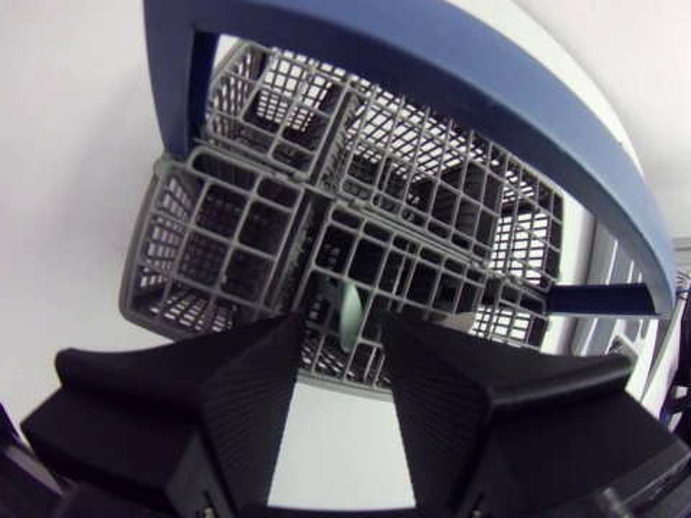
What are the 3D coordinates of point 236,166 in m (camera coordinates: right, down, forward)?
(-0.042, -0.035, 0.116)

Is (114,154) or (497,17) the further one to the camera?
(497,17)

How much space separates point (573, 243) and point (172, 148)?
0.466m

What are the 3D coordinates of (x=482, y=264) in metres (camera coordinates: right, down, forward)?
(0.069, 0.003, 0.153)

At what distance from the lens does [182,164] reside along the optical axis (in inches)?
4.11

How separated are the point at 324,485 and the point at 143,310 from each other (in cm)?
24.4

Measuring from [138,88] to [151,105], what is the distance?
0.023 metres

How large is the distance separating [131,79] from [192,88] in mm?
216

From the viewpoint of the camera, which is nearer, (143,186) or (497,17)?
(143,186)

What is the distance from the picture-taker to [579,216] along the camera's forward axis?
15.00 inches

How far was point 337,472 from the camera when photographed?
25.4cm

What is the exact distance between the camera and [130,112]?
0.655 ft

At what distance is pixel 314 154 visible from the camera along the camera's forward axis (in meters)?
0.122

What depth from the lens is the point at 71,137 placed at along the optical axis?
181mm

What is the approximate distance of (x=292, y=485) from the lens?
0.239 m

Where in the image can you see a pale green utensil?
(347,308)

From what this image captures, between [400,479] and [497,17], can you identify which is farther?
[497,17]

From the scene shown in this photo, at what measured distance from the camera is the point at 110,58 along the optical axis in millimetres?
188
